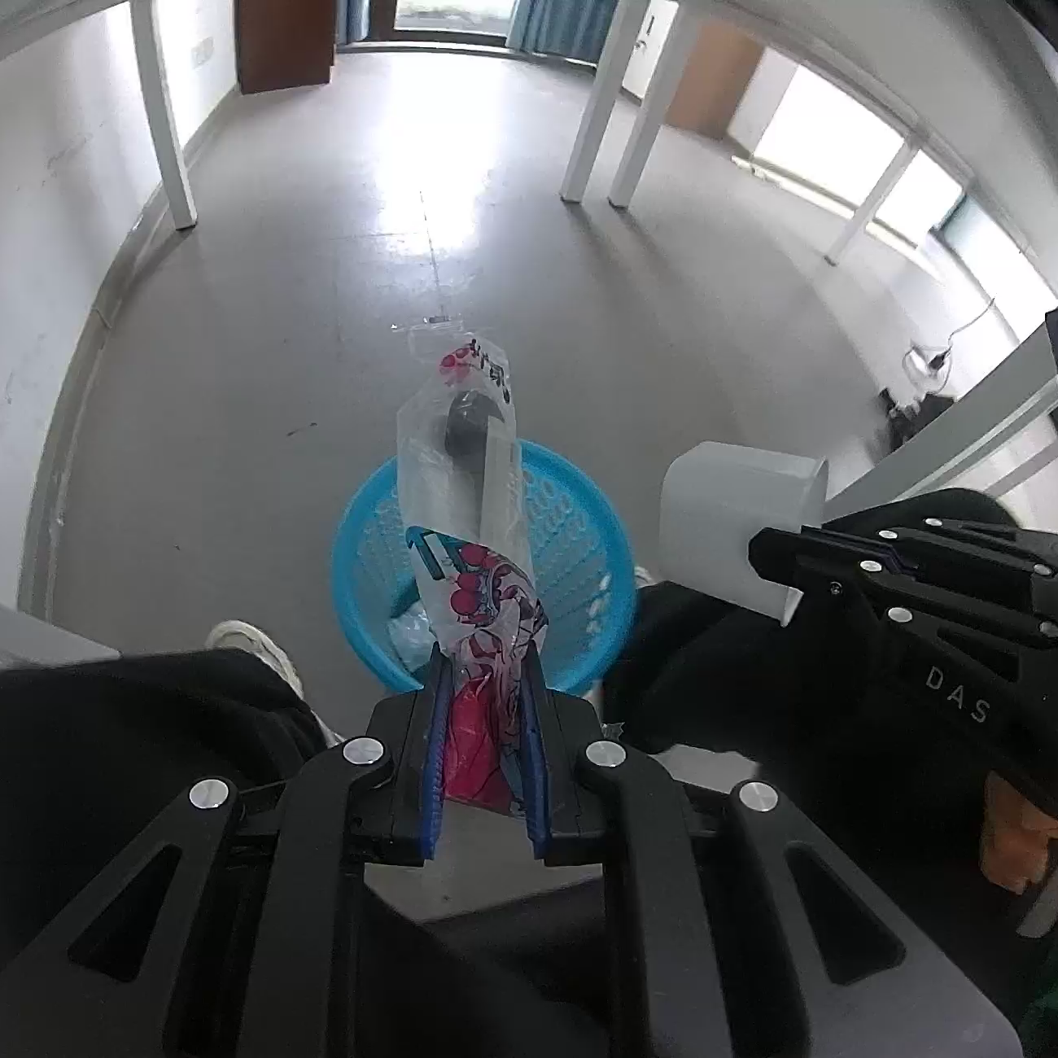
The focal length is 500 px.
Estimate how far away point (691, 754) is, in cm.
61.5
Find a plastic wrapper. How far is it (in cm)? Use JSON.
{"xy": [459, 453], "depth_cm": 16.8}
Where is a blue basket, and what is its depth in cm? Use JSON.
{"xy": [581, 556], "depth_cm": 52.4}
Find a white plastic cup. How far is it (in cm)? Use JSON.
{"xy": [721, 494], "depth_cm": 16.7}
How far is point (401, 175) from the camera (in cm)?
107.0
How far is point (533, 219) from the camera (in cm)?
104.7
